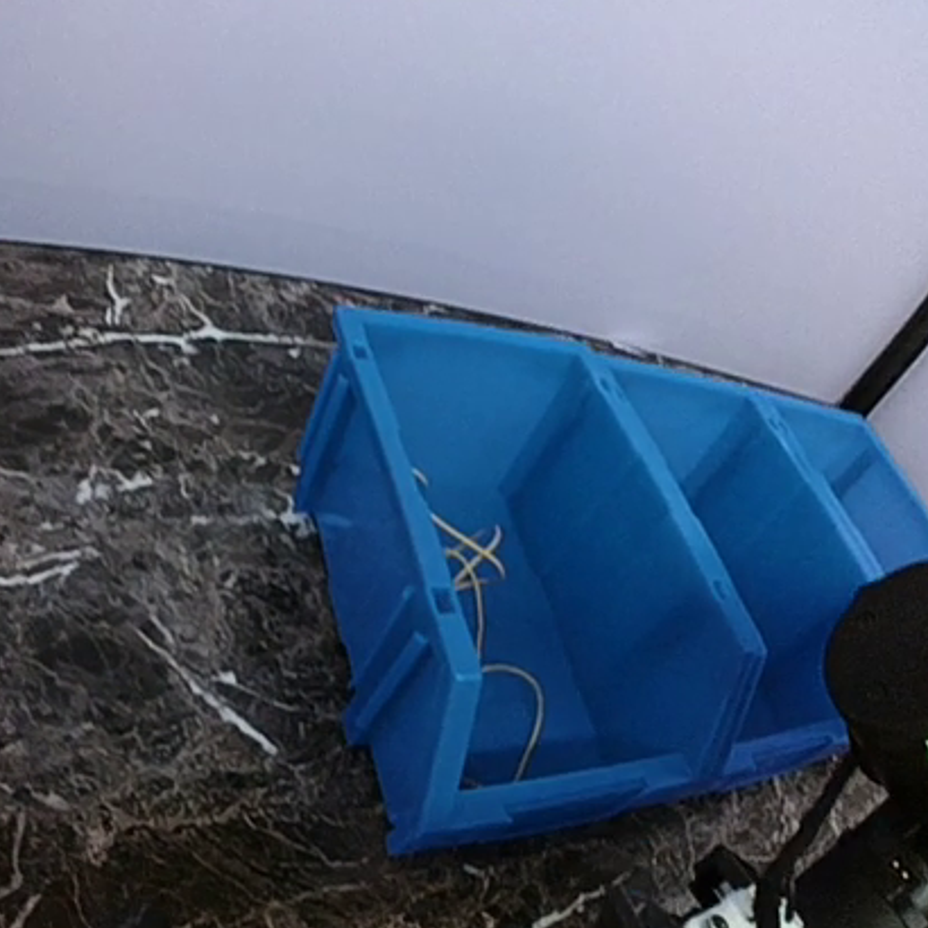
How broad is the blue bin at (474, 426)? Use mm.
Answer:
180 millimetres.
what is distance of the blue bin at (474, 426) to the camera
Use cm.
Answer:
43.9 centimetres.
